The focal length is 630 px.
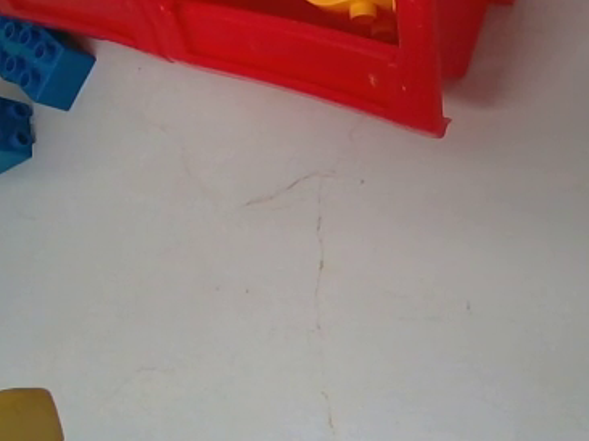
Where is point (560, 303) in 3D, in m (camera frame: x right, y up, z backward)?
(0.084, -0.026, -0.192)

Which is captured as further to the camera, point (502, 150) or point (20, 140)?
point (20, 140)

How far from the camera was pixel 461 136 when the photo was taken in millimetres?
215

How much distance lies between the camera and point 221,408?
263mm

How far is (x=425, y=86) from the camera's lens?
7.01 inches

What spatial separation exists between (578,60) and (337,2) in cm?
8.2

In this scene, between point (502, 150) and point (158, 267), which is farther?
point (158, 267)

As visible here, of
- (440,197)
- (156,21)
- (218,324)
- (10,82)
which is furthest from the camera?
(10,82)

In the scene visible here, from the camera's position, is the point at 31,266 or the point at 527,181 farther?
the point at 31,266

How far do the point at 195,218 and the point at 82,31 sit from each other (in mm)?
96

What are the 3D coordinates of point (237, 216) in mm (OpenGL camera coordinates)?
(-23, 2, -267)

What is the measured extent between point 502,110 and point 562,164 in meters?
0.03

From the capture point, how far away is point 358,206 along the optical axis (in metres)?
0.24

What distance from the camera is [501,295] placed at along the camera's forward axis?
0.20 m

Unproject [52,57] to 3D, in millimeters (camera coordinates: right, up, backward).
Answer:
(-117, 79, -317)

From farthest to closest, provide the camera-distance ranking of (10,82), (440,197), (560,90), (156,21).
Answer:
(10,82) → (156,21) → (440,197) → (560,90)

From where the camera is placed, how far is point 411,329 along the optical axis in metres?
0.22

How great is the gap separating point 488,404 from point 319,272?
0.256ft

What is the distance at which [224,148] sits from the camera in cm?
27.5

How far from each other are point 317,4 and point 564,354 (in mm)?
141

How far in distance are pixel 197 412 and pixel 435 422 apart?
4.15 inches

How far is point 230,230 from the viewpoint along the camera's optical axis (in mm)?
269

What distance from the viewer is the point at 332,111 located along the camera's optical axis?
24.6 cm
